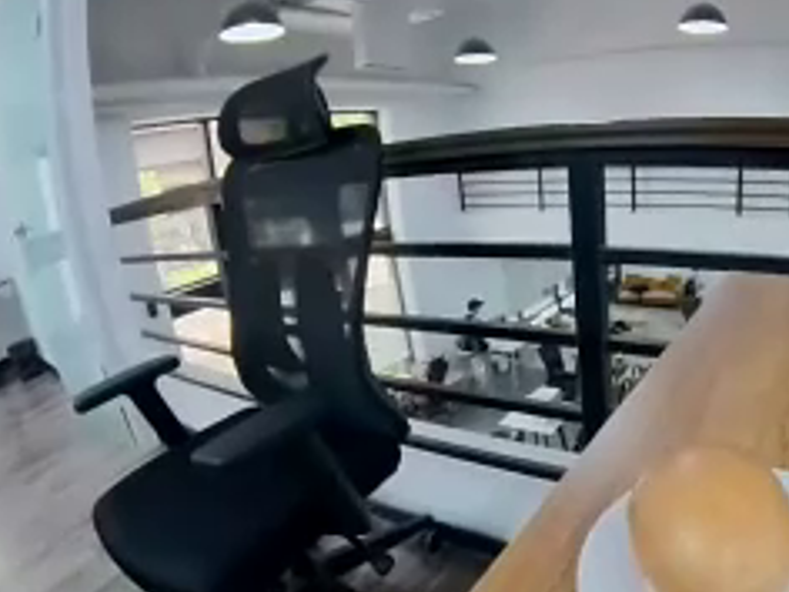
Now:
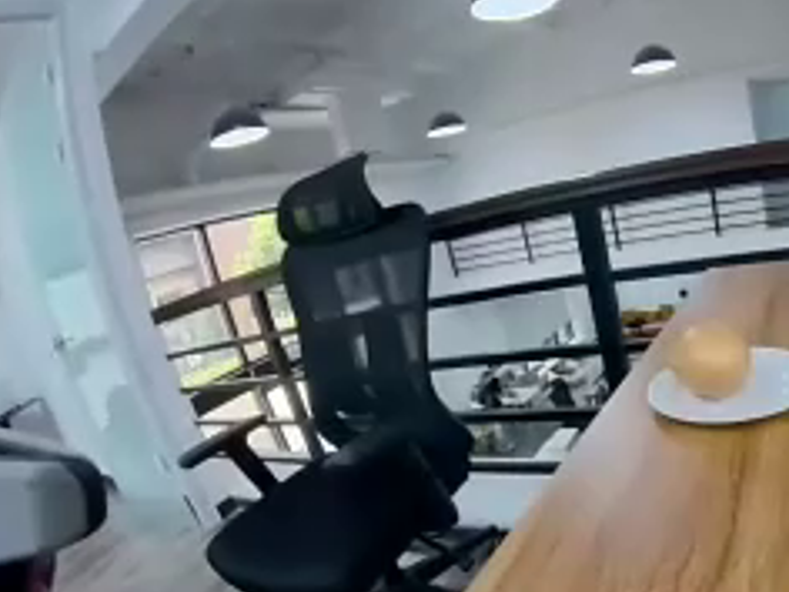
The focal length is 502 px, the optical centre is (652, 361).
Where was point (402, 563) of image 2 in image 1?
[315, 555]
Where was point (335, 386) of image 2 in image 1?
[260, 333]
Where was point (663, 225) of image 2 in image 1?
[682, 195]
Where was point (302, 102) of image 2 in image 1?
[325, 5]
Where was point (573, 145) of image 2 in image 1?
[605, 96]
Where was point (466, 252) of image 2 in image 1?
[475, 192]
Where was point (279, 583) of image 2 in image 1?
[155, 572]
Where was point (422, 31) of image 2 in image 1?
out of view
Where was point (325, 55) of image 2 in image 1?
out of view
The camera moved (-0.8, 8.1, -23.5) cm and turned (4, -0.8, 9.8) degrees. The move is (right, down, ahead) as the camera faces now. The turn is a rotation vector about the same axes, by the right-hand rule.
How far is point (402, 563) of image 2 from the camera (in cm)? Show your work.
In image 1: (315, 555)
Lens distortion: too large to triangulate
Depth ≈ 119.3 cm
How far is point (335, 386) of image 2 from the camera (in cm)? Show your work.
In image 1: (260, 333)
Lens distortion: too large to triangulate
Depth ≈ 116.7 cm
